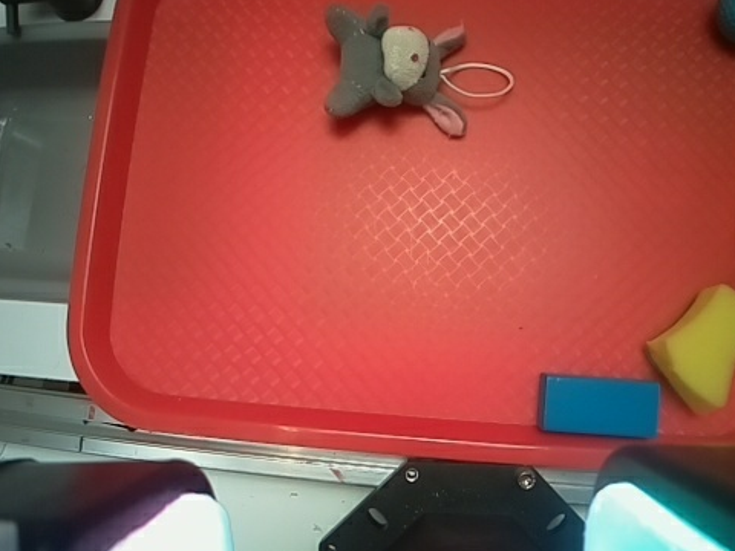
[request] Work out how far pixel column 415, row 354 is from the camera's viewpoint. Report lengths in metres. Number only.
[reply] 0.278
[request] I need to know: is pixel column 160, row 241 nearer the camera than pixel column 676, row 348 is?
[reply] No
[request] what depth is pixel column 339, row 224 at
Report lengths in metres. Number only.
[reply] 0.290
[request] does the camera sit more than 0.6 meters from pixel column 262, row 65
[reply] No
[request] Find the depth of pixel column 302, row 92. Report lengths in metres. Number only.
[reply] 0.302
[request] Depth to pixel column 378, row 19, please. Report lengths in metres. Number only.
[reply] 0.271
